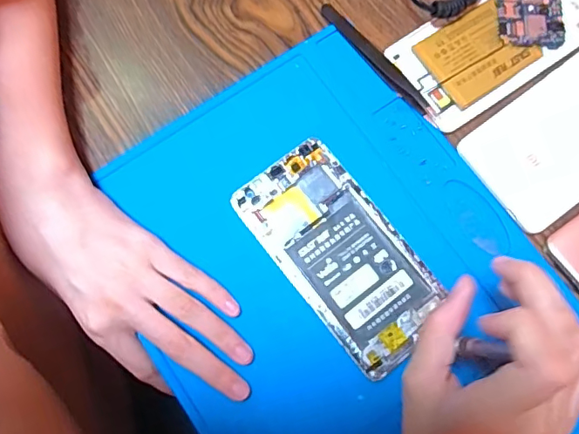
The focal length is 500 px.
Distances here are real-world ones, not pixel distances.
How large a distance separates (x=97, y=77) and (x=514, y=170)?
0.283 metres

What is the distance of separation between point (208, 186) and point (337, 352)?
5.16 inches

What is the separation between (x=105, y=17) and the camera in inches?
13.65

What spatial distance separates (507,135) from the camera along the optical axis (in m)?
0.325

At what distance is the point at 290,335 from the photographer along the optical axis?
0.979 ft

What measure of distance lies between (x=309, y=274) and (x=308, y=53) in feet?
0.497

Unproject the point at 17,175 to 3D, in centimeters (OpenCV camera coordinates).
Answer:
(-15.2, -2.3, 27.9)

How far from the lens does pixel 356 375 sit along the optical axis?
0.961 feet

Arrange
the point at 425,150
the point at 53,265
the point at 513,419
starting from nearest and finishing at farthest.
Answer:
1. the point at 513,419
2. the point at 53,265
3. the point at 425,150

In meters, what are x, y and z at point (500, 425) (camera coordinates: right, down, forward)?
(0.086, 0.086, 0.204)

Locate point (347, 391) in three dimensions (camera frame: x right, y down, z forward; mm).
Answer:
(34, 102, 291)

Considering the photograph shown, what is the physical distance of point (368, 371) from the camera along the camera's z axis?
29.1 cm

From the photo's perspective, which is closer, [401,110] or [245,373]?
[245,373]

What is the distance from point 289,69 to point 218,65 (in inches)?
1.91

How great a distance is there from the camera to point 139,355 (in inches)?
11.74

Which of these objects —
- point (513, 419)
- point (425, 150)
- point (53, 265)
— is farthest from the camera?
point (425, 150)

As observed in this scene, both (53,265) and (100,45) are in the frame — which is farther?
(100,45)

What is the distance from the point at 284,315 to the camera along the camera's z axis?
301mm

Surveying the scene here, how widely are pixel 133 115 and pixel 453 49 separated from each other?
220mm

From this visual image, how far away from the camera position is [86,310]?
0.282 m

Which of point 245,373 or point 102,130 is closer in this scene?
point 245,373

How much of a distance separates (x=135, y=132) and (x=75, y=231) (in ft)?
0.272

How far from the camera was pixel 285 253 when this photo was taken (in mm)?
306
